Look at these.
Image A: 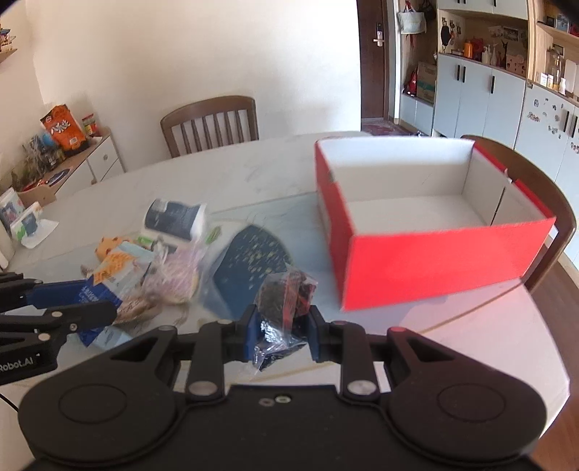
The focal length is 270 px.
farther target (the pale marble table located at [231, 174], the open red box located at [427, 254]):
The pale marble table
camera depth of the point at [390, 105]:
2.625 metres
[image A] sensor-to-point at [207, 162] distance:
0.595 metres
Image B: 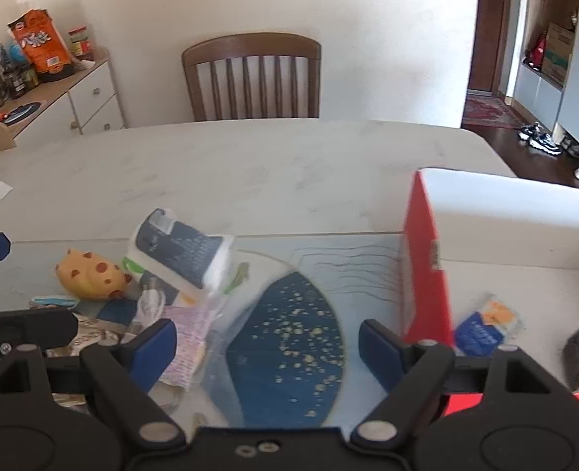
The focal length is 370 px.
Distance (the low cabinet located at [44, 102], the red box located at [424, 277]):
0.974 metres
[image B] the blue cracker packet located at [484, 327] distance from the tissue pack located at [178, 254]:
0.283 metres
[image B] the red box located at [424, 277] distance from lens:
0.258 metres
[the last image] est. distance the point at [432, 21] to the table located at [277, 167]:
0.939 metres
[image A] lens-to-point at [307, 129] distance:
1.281 metres
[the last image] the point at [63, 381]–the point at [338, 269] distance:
0.317 metres
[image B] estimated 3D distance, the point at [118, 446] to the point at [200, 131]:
0.618 metres
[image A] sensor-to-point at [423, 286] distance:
0.256 metres
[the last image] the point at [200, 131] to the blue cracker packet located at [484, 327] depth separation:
0.321 metres
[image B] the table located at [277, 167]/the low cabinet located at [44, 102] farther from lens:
The low cabinet
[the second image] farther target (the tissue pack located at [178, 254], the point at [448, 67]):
The point at [448, 67]
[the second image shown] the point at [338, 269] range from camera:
0.374 metres
